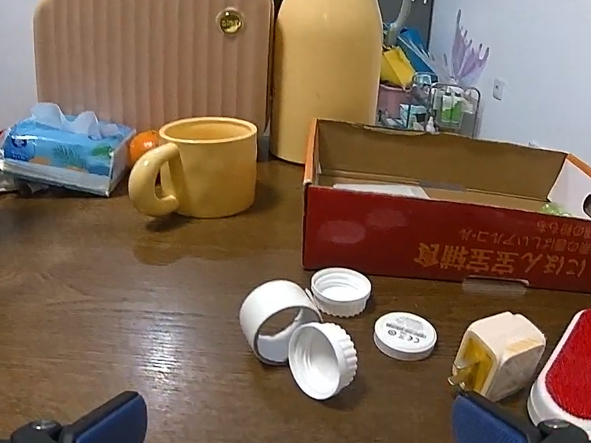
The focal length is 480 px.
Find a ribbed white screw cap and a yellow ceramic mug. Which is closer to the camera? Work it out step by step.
Ribbed white screw cap: pixel (324, 361), depth ≈ 25.3 cm
Yellow ceramic mug: pixel (200, 167), depth ≈ 41.3 cm
Comparison: 25.3 < 41.3
Closer to the camera: ribbed white screw cap
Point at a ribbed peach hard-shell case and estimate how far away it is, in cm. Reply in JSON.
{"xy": [155, 48], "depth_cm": 50.0}
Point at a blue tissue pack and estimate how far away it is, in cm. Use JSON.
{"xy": [63, 155], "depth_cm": 44.4}
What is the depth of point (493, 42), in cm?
181.8
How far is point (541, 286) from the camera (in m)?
0.368
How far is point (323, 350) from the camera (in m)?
0.252
